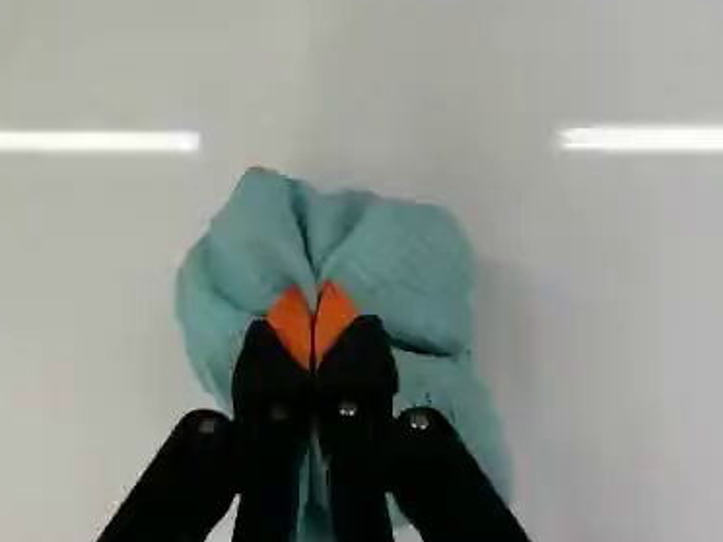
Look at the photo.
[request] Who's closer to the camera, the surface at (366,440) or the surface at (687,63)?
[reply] Between the surface at (366,440) and the surface at (687,63), the one closer to the camera is the surface at (366,440).
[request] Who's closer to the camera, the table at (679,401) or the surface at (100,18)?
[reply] Between the table at (679,401) and the surface at (100,18), the one closer to the camera is the table at (679,401).
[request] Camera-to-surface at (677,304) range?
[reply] Seen from the camera, the surface at (677,304) lies at a depth of 298 mm.
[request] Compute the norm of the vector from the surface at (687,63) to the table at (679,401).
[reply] The surface at (687,63) and the table at (679,401) are 212 mm apart.
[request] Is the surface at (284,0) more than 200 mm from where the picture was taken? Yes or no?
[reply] Yes.
